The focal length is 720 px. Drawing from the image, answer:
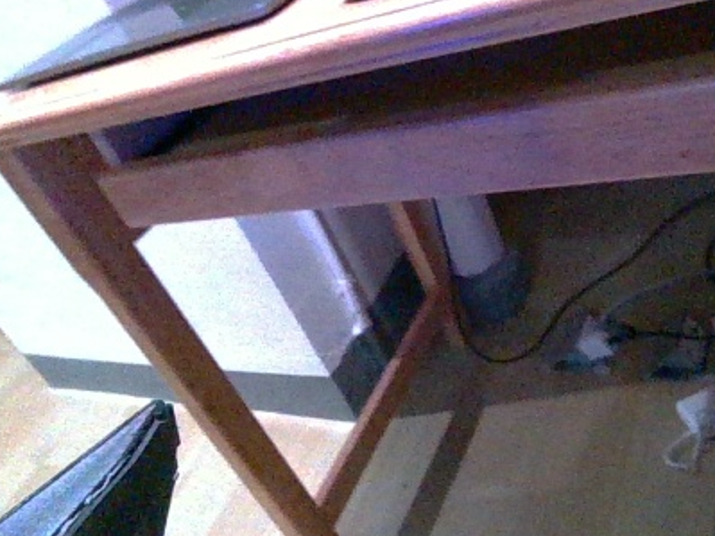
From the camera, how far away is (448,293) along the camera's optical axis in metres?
1.190

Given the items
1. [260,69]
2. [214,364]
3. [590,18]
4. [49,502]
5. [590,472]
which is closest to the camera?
[49,502]

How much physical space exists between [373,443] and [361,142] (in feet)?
2.489

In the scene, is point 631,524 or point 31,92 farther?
point 631,524

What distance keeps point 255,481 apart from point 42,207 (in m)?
0.414

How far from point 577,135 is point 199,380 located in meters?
0.530

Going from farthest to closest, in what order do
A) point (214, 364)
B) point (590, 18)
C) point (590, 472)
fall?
point (590, 472) → point (214, 364) → point (590, 18)

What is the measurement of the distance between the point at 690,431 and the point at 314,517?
1.654 ft

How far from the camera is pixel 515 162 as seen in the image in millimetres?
363

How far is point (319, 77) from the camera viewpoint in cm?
37.0

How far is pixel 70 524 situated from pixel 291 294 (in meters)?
0.963

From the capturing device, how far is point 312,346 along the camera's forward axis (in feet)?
3.539

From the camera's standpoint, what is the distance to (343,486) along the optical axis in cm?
102.9

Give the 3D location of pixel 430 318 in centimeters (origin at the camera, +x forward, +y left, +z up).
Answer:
(118.7, -12.4, -8.4)

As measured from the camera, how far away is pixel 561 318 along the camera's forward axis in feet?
3.766

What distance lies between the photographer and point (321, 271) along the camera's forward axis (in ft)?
3.529

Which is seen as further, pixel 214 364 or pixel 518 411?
pixel 518 411

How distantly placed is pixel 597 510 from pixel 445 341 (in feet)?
1.365

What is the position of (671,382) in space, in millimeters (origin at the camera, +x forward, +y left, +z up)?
(981, -444, -163)

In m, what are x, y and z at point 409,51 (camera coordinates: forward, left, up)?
(0.333, -0.025, 0.102)

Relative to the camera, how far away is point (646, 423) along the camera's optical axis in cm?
95.2

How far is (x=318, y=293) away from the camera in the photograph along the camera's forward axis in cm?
107.4

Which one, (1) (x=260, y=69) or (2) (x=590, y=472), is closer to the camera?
(1) (x=260, y=69)
